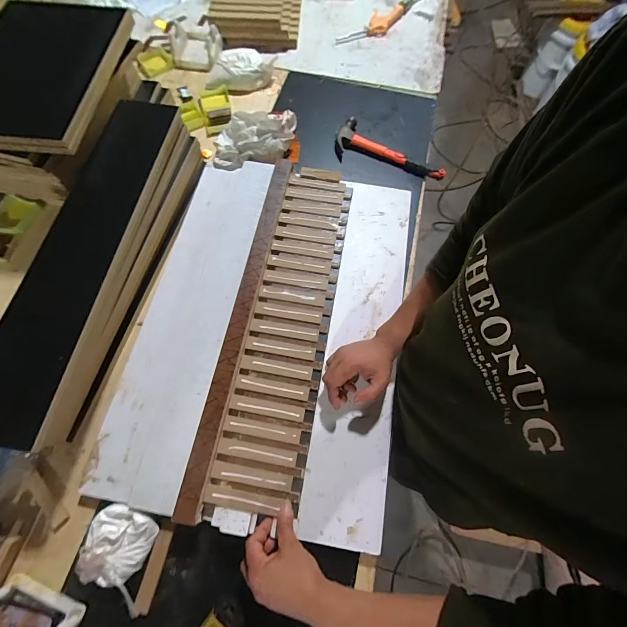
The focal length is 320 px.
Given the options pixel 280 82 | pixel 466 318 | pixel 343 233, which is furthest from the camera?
pixel 280 82

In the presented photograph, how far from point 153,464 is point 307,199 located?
1.691 ft

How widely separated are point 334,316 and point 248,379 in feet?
0.591

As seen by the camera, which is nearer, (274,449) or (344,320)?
(274,449)

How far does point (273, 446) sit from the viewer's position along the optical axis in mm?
460

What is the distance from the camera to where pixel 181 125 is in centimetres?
59.1

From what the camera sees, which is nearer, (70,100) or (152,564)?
(152,564)

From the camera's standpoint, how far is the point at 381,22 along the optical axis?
912 mm

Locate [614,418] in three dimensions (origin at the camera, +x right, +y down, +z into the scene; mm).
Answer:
(170, 59, 180)

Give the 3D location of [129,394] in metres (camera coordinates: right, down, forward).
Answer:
(-0.287, 0.126, 0.498)

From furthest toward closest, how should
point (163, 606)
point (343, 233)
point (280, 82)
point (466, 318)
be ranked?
point (280, 82)
point (343, 233)
point (163, 606)
point (466, 318)

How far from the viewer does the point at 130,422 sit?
0.484 metres

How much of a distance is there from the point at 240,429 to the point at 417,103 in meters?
0.851

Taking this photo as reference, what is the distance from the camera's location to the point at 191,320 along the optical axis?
53.4 cm

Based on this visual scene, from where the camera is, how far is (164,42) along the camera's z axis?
2.641 ft

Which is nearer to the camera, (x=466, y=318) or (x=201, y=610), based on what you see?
(x=466, y=318)

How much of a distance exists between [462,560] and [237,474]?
108.5 cm

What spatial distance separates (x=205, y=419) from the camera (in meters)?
0.459

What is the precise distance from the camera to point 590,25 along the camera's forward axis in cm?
156.1

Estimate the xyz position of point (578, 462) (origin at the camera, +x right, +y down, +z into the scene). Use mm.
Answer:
(165, 92, 198)

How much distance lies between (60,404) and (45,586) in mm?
231

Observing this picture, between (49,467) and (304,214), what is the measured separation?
1.895ft

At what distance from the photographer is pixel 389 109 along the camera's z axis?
775 millimetres
